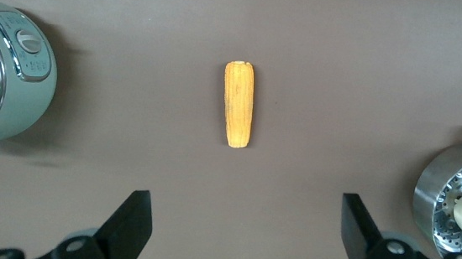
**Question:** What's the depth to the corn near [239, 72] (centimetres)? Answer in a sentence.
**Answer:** I'd estimate 56.2 cm.

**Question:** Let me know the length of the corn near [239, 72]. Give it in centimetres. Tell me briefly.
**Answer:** 15.3 cm or so.

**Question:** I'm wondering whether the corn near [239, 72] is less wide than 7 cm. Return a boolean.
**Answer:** True

